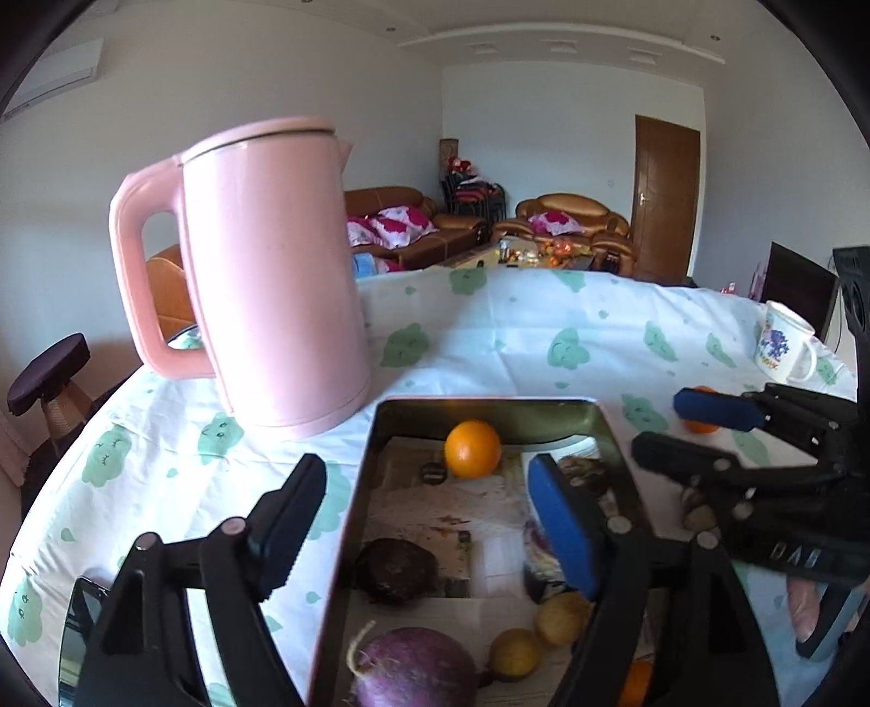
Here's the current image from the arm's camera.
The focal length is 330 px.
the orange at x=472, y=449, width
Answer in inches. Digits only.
1.4

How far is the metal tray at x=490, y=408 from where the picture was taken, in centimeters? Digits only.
21.3

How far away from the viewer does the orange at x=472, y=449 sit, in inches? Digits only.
7.5

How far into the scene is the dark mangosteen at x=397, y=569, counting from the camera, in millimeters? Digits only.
132

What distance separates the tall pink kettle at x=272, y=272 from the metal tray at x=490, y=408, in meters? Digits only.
0.166

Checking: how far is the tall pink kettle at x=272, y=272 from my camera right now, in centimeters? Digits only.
18.9

